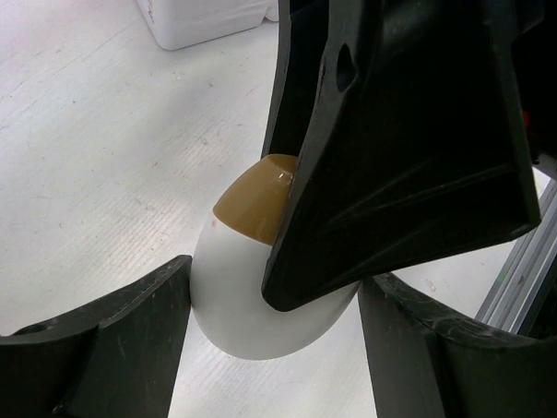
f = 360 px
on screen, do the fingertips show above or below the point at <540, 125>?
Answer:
below
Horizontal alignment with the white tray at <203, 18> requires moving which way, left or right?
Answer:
left
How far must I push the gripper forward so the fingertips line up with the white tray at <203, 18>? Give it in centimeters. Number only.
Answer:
19.2
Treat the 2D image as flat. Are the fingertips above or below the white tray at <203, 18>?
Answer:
below
